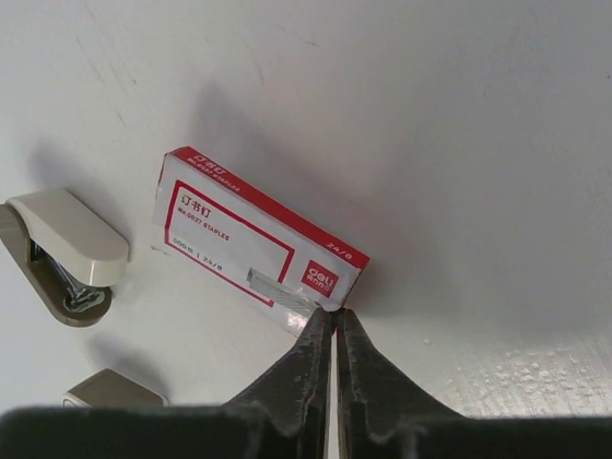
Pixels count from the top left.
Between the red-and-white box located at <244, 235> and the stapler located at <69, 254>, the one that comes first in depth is the red-and-white box.
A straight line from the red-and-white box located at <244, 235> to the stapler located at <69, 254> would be 10.0 centimeters long.
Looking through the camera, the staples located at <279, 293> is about 15.1 centimeters away.
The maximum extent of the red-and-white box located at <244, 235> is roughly 7.1 centimeters.
